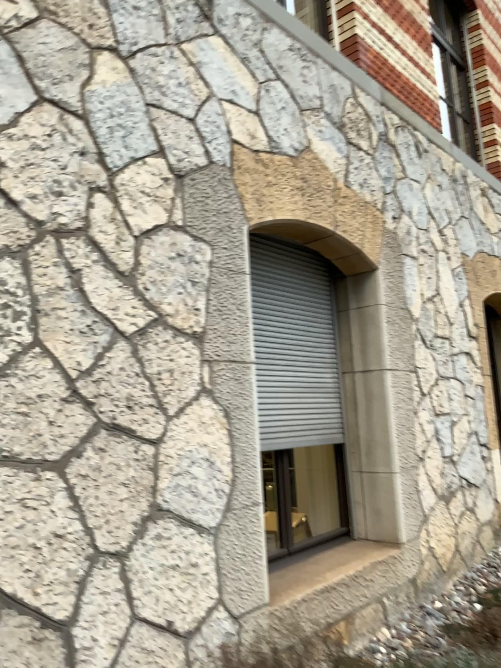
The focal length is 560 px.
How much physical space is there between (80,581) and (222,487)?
0.73 metres

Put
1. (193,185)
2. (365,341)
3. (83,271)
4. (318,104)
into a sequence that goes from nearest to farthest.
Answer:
(83,271)
(193,185)
(318,104)
(365,341)

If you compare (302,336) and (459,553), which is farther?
(459,553)

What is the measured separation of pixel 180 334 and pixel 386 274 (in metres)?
2.02

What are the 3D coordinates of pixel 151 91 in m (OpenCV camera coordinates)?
(-0.44, -1.05, 2.49)

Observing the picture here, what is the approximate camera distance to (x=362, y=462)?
3.74 metres

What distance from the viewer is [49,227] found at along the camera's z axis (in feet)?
6.59

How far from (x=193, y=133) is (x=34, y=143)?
0.87m

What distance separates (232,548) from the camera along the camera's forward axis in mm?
2447

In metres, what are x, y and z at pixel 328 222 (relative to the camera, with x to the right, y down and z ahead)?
(0.49, -0.65, 3.42)

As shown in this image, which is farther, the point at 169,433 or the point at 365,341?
the point at 365,341

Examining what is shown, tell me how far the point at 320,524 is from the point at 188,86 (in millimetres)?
2748

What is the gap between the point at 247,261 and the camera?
11.1 feet

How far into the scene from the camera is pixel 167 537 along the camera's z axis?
2178 mm

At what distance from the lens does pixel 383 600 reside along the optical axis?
3186 millimetres

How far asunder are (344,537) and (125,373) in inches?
91.9

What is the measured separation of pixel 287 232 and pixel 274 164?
41 centimetres

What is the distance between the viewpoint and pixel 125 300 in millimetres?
2207

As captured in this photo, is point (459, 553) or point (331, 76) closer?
point (331, 76)

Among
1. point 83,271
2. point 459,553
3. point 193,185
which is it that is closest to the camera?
point 83,271

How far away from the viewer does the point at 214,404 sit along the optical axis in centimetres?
249

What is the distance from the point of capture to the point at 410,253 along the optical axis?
4316 millimetres

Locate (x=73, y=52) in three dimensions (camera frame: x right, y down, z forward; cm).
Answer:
(-69, -107, 217)
